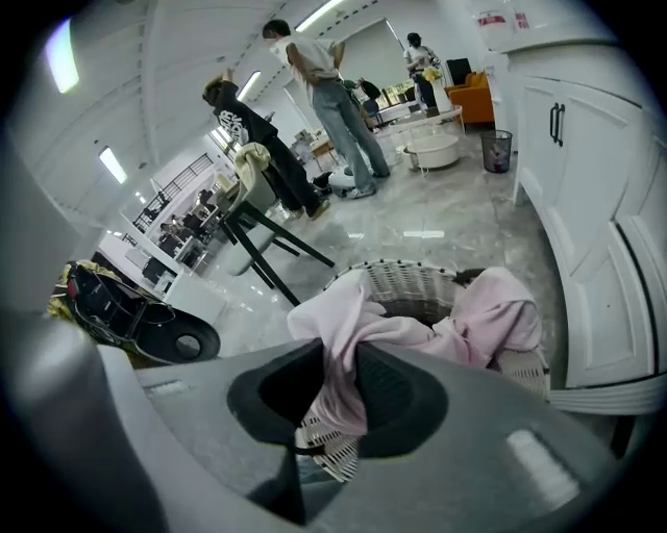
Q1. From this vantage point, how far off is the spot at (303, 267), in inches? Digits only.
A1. 46.6

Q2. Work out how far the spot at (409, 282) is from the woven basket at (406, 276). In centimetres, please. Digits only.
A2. 2.2

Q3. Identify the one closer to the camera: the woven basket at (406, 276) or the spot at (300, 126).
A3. woven basket at (406, 276)

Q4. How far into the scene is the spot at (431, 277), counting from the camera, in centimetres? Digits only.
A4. 26.4

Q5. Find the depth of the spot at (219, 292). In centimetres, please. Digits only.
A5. 176.1

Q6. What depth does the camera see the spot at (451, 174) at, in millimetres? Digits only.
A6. 972

